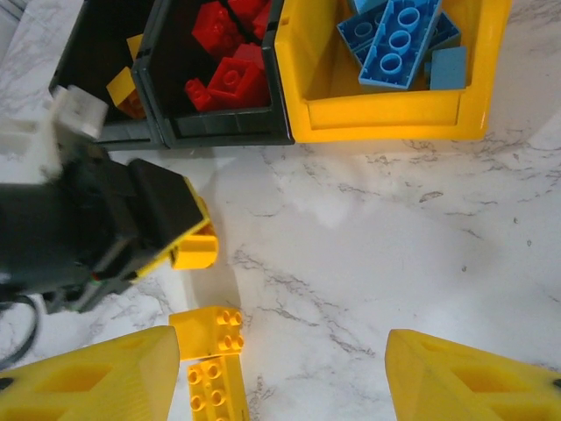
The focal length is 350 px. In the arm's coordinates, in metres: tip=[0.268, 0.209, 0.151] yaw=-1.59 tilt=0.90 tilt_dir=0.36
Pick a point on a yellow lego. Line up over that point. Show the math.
Yellow lego: at (195, 248)
Where the gripper would land: (378, 350)
Gap right in the image ≈ -0.108 m
Gap up in the image ≈ 0.065 m
Image right, in the arm's axes = (cos(yaw), sin(yaw)) = (cos(-1.59), sin(-1.59)) = (-0.019, -1.000)
Image up, in the arm's axes = (-sin(yaw), cos(yaw)) = (1.000, -0.019)
Move = gap right × image right + gap up × image up = -0.108 × (-0.019, -1.000) + 0.065 × (1.000, -0.019) = (0.067, 0.107) m
Target = tip + move = (0.268, 0.209) + (0.067, 0.107) = (0.335, 0.316) m
Distance to move = √(0.067² + 0.107²) = 0.126 m
Lined up before the move (within 0.02 m)? 0.126 ≥ 0.02, so no
